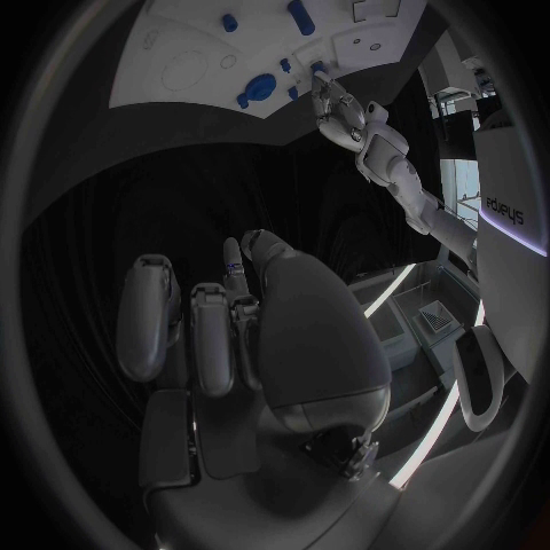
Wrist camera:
How far from the camera would you say the spot at pixel (201, 135) is? Answer: Roughly 27.4 cm.
How far from the camera would you say the spot at pixel (207, 114) is? Answer: Roughly 21.7 cm.
How far from the camera would you say the spot at pixel (264, 126) is? Answer: Roughly 38.5 cm.
How far from the camera would you say the spot at pixel (191, 127) is? Answer: Roughly 22.9 cm.
